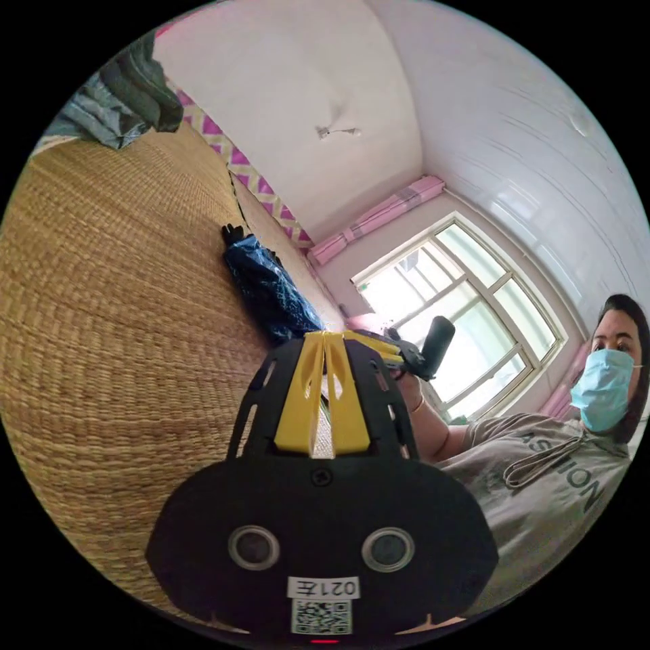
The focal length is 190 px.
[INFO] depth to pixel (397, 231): 226 cm.
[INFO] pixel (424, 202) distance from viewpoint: 221 cm.
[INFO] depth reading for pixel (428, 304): 204 cm.
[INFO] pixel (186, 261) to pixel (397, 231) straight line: 267 cm.
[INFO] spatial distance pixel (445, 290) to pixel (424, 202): 144 cm.
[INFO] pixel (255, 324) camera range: 28 cm.
